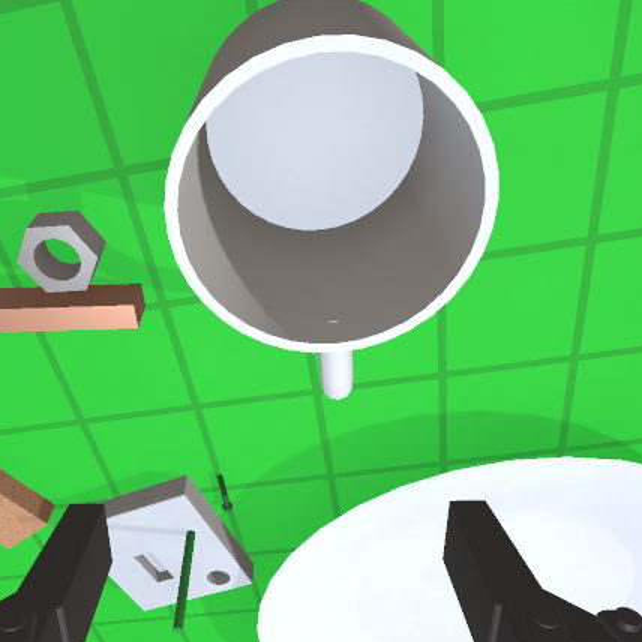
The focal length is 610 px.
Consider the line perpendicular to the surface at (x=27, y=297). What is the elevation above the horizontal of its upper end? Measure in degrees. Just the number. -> 0
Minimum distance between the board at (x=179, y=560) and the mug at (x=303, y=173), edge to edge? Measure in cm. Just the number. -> 11.4
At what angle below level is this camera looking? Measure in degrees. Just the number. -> 57
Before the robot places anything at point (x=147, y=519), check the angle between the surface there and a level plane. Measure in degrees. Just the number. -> 0
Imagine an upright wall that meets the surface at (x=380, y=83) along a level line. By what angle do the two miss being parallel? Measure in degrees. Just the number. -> 90
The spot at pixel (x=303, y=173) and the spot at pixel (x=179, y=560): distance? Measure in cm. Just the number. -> 21.2
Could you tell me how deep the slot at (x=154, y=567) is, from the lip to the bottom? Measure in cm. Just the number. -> 0.6
